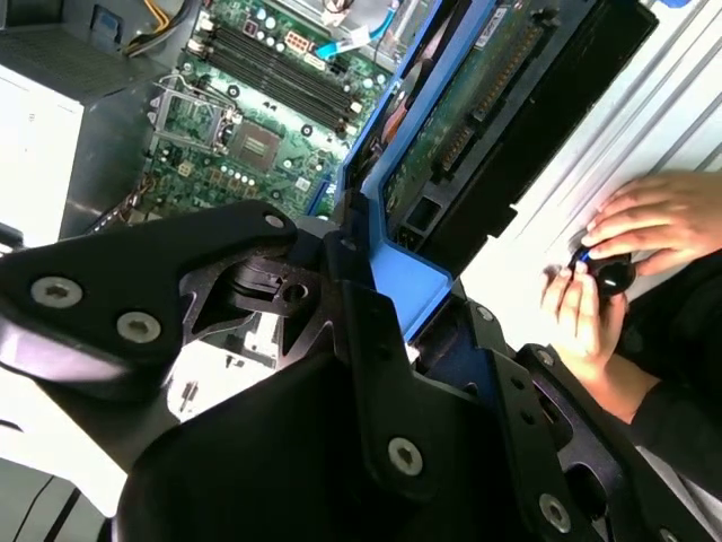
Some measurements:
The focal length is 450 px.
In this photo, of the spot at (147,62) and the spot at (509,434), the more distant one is the spot at (147,62).
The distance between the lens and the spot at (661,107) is 43.2 cm.
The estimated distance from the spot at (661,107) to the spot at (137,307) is 51.7 cm.
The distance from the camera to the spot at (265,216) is 11.1 cm.
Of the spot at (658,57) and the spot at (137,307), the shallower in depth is the spot at (137,307).
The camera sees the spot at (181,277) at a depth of 8.1 cm.
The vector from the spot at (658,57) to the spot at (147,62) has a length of 46.7 cm.
